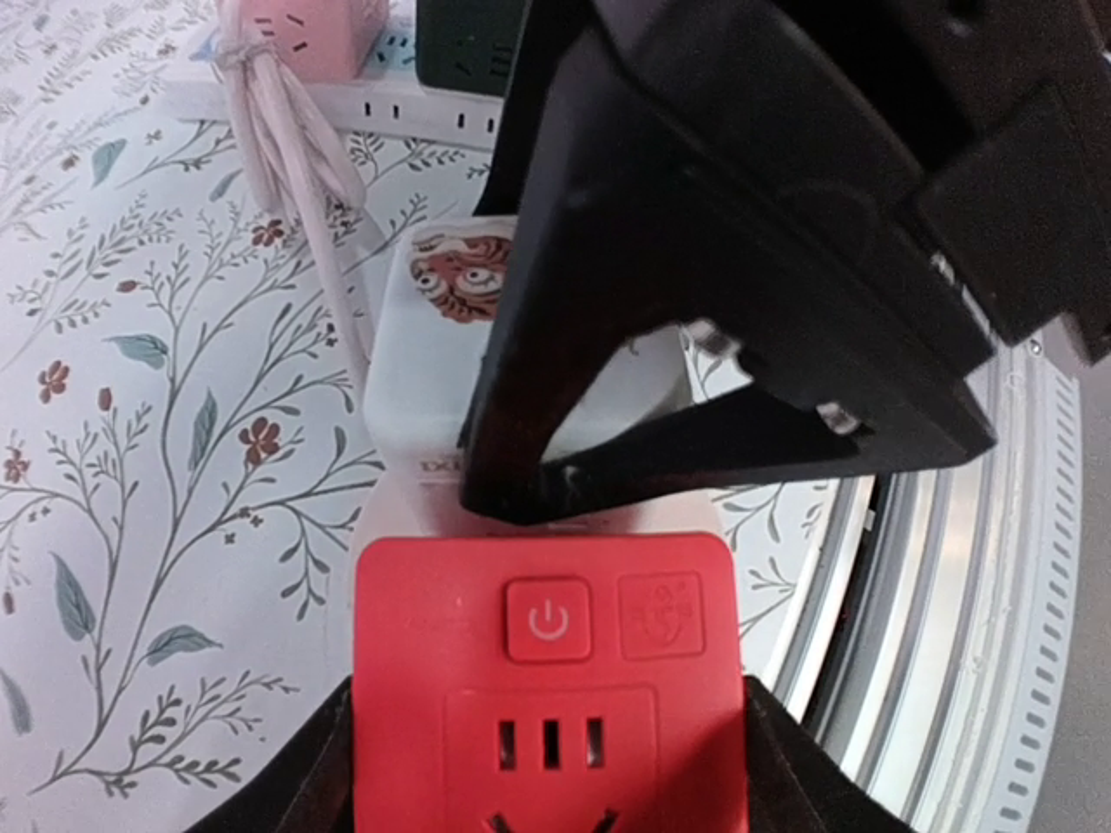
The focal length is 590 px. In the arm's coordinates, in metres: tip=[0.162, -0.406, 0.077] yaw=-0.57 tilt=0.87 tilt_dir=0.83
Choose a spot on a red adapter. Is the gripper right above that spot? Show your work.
Red adapter: pixel (549, 686)
Spot straight below the gripper: (551, 714)
Offset right in the image ≈ -0.004 m
Offset up in the image ≈ 0.006 m
Image right, in the arm's axes = (cos(yaw), sin(yaw)) = (cos(-0.57), sin(-0.57)) = (0.842, -0.540)
Image up, in the arm's axes = (-sin(yaw), cos(yaw)) = (0.540, 0.842)
Move = offset right · image right + offset up · image up = -0.004 · (0.842, -0.540) + 0.006 · (0.540, 0.842) = (0.000, 0.007) m
Goal = tip + move = (0.162, -0.406) + (0.000, 0.007) = (0.162, -0.399) m
Length of the move = √(0.000² + 0.007²) = 0.007 m
Lined up (within 0.02 m)? 0.007 < 0.02, so yes
